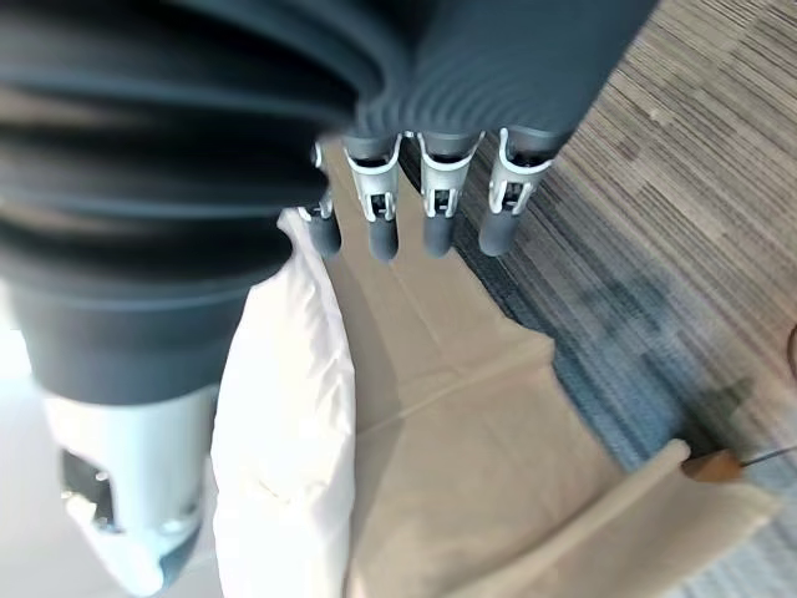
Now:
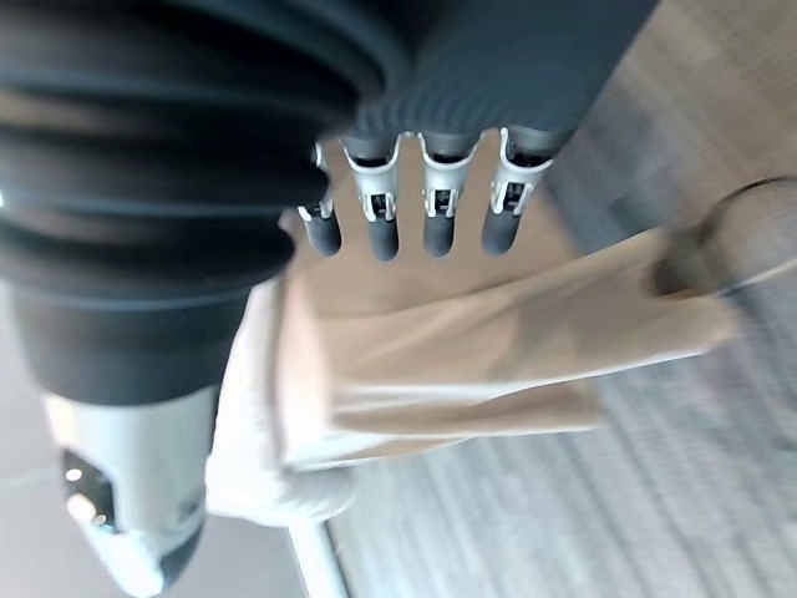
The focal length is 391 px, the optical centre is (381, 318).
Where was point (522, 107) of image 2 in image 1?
on the gripper
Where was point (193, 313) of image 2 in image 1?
on the gripper
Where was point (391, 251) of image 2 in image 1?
on the gripper
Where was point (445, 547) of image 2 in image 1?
out of view
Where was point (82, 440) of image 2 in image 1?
on the gripper
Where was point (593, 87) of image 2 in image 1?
on the gripper
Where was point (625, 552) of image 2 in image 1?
out of view
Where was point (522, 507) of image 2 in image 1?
out of view
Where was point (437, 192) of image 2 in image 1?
on the gripper
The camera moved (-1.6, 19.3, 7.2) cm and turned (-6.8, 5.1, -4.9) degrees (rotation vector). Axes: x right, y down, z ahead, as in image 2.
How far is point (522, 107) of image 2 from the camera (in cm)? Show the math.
Match in image 1: it moves with the camera, so can't triangulate
Depth by eye ≈ 8.1 cm
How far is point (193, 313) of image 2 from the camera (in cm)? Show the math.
Match in image 1: it moves with the camera, so can't triangulate
Depth by eye ≈ 6.2 cm
